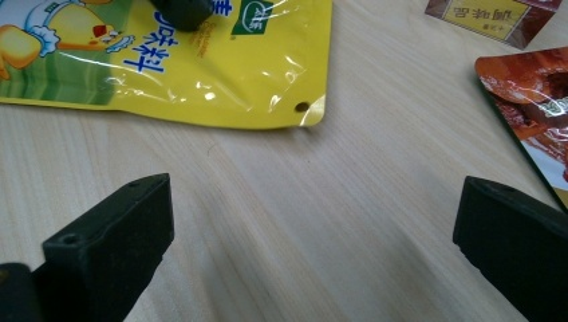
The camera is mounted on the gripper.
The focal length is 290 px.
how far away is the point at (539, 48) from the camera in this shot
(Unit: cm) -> 16
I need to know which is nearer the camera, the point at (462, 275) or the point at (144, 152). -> point at (462, 275)
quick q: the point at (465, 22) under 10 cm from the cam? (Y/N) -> N
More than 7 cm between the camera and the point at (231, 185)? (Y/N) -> Y
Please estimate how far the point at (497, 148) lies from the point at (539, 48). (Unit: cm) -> 8
